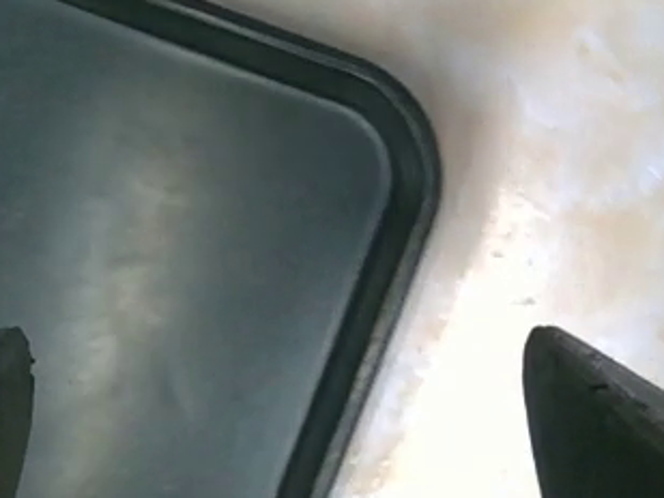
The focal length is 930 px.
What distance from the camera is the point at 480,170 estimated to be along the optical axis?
293 mm

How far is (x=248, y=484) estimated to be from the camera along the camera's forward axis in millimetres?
315

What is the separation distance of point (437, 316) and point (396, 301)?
0.02 metres

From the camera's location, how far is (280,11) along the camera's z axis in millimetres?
289

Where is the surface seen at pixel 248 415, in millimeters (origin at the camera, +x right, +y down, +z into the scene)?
(-28, 55, 311)

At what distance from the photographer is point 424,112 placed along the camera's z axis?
29.0 centimetres

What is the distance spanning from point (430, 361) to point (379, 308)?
0.04 m

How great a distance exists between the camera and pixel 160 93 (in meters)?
0.29

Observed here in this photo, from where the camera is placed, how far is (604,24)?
0.28 meters

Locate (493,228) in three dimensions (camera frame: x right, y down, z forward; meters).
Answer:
(0.051, -0.007, 0.296)

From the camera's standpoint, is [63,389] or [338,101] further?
[63,389]

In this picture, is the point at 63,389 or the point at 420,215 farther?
the point at 63,389

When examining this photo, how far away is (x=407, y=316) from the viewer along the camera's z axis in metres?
0.30

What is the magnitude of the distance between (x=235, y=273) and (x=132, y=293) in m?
0.04

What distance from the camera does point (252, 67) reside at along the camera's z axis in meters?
0.29

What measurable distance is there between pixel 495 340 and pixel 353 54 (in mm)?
102

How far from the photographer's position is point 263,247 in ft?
0.99

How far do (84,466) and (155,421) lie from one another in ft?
0.10

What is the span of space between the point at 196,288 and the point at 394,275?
0.221ft

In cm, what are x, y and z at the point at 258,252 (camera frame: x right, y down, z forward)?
(-2.4, 0.1, 30.1)
